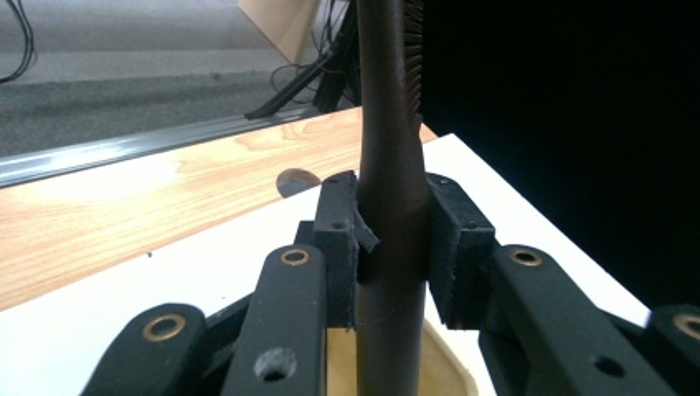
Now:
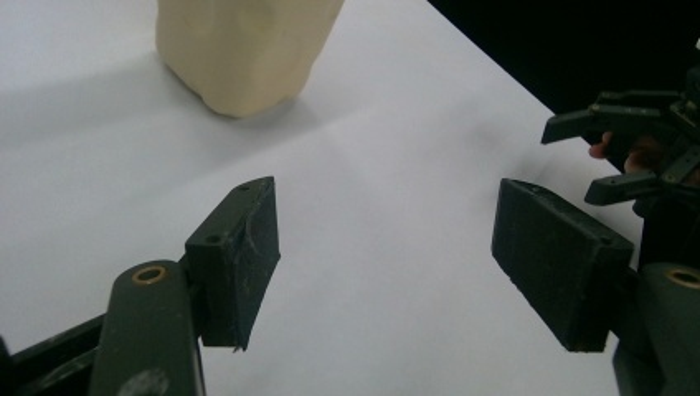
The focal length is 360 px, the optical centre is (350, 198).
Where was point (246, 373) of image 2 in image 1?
out of view
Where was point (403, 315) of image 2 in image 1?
out of view
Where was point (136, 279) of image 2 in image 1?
on the gripper
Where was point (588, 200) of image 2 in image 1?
out of view
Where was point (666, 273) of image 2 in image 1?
on the gripper
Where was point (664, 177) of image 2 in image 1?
out of view
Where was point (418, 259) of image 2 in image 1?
out of view
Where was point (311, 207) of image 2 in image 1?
out of view
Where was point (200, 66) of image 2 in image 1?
out of view
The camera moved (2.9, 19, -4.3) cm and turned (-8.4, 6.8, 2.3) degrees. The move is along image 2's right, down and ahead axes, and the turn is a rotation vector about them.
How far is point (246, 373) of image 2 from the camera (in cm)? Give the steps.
Same point in image 1: out of view, so can't triangulate
Depth by eye ≈ 15.7 cm
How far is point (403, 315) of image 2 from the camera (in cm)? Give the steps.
Same point in image 1: out of view, so can't triangulate
Depth by eye ≈ 20.9 cm
